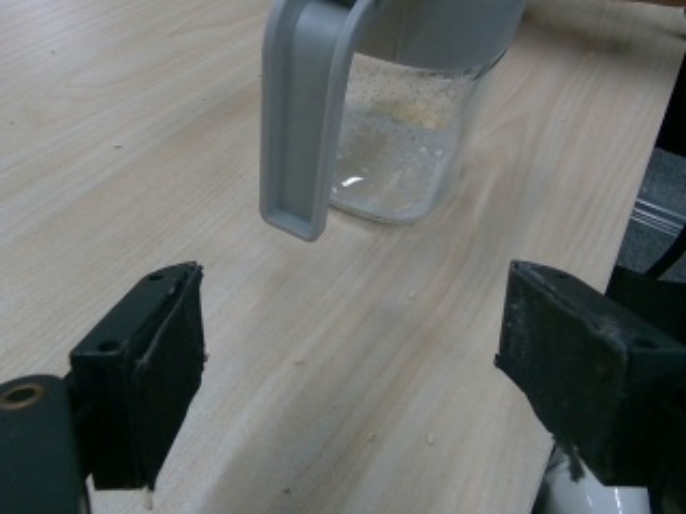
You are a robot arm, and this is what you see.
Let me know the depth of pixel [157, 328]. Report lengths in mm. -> 74 mm
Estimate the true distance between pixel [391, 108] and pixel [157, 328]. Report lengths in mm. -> 108 mm
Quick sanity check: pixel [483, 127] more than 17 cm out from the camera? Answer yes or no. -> yes
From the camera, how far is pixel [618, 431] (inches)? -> 2.7 in
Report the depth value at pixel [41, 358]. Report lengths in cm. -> 13.9 cm
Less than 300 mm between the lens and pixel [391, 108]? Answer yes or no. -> yes
